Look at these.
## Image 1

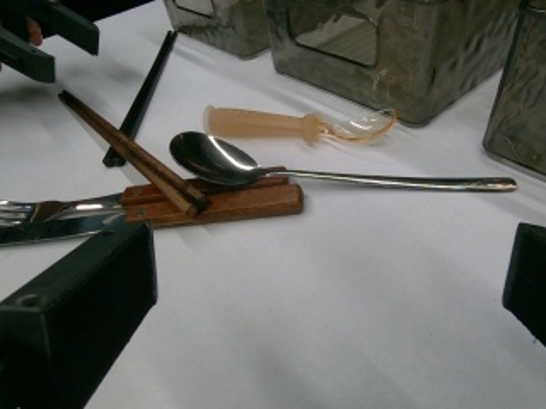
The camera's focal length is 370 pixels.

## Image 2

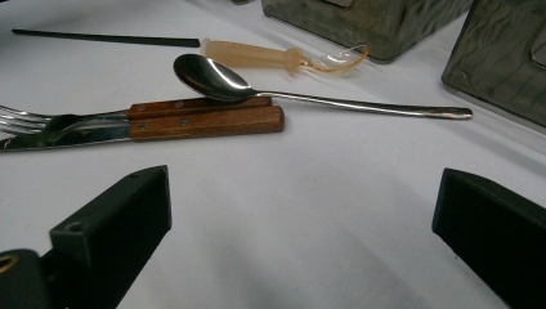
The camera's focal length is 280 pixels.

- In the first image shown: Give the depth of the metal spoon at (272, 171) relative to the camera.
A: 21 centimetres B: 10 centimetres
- A
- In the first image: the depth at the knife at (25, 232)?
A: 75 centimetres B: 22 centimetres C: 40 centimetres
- B
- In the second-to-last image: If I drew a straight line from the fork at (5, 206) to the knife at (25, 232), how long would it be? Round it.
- 4 centimetres
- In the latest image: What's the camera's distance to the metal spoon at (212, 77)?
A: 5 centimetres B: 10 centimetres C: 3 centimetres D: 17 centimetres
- D
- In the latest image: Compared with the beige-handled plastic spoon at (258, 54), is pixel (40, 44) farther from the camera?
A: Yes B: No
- A
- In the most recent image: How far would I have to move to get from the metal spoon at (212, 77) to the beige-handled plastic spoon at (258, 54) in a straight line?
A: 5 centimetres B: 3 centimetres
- A
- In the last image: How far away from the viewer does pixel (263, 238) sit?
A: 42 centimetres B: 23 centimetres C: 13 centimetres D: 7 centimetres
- C
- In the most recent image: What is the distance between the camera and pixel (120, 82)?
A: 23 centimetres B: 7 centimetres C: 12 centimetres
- A
